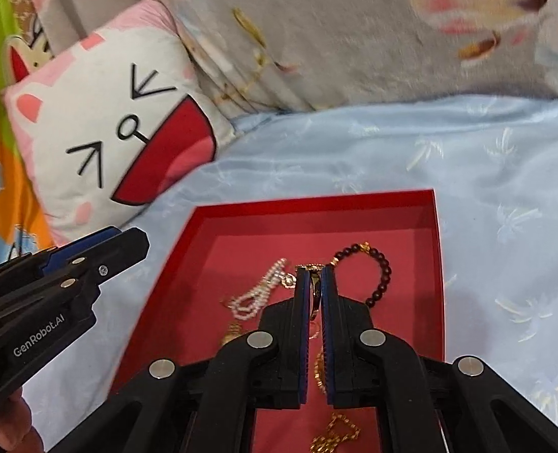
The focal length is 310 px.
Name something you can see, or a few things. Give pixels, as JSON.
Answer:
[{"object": "thin gold ring", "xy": [312, 291]}]

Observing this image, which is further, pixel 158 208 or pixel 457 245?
pixel 158 208

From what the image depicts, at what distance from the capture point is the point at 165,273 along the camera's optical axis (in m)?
0.29

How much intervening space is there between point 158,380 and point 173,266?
24.2 centimetres

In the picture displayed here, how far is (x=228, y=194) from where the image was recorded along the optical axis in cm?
39.5

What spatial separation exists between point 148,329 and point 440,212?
29.2cm

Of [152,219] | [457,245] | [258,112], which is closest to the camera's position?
[457,245]

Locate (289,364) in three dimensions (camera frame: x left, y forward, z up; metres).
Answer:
(-0.002, 0.077, -0.036)

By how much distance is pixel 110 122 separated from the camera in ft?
1.28

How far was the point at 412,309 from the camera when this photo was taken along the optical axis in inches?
8.82

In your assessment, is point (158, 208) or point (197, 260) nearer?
point (197, 260)

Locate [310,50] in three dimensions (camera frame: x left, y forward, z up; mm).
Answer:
(-36, 359, 226)

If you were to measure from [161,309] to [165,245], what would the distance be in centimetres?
12.5

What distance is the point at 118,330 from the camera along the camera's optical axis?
1.038 feet

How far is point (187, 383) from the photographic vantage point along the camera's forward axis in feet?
0.24

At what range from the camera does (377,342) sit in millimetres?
76

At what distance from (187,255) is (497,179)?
1.048 ft

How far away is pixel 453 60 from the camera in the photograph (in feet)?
0.92
